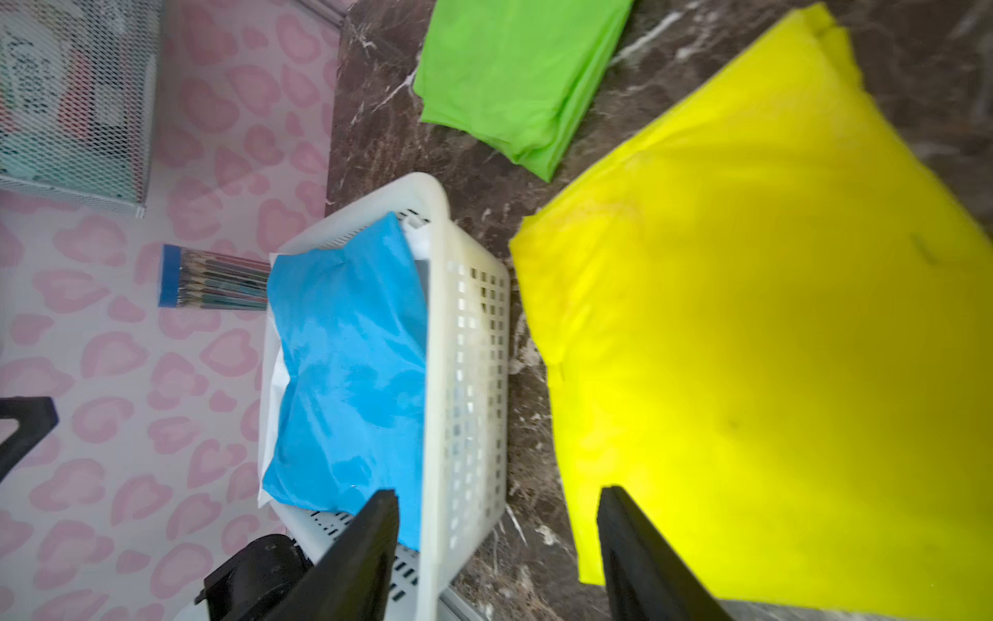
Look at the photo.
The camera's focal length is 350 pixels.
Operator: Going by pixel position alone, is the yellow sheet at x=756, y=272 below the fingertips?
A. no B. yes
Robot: A
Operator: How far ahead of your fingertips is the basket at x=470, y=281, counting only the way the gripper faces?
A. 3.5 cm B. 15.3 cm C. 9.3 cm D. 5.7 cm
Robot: B
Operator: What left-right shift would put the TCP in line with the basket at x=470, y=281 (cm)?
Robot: 1.6 cm left
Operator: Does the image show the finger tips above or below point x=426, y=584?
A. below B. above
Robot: B
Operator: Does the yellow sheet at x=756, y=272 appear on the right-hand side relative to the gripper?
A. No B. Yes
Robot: B
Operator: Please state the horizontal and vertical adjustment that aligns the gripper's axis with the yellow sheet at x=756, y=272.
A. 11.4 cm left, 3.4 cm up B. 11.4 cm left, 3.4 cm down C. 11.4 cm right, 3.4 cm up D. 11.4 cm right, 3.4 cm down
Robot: C
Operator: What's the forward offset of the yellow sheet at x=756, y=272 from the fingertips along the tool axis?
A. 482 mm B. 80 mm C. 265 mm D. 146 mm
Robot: B
